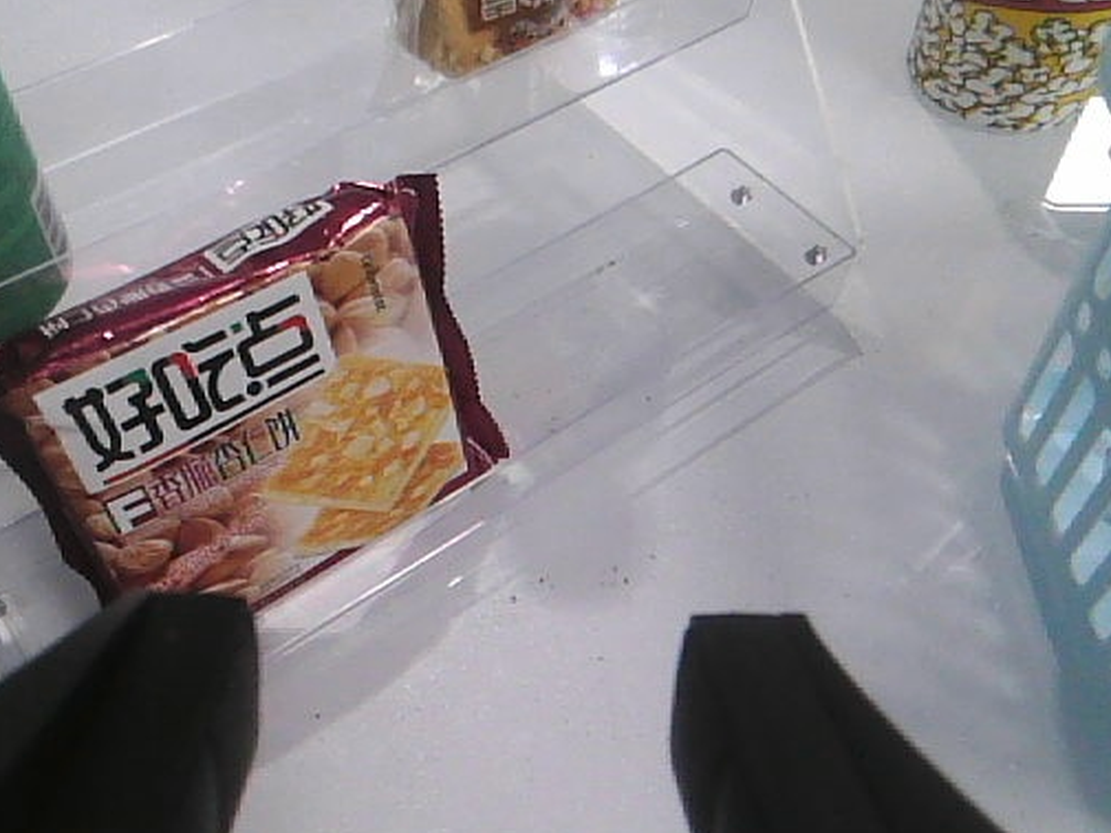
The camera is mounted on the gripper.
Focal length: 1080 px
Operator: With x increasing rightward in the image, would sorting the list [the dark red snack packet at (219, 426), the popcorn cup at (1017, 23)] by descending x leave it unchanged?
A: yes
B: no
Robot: B
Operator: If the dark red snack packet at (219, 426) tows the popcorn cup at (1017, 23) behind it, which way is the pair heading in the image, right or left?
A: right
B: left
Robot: B
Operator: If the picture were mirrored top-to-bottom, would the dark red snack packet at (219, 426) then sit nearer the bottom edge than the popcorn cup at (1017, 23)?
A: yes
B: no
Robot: B
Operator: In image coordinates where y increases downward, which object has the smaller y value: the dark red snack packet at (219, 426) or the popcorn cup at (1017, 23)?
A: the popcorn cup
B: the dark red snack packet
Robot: A
